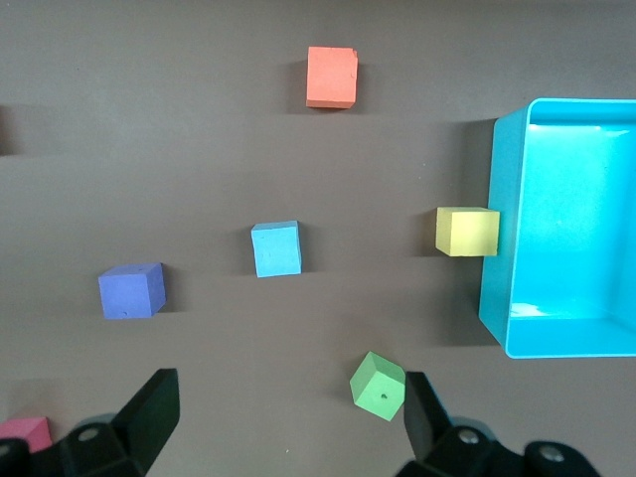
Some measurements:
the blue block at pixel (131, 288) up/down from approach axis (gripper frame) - Down: 4.2 cm.
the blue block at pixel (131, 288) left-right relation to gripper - Left.
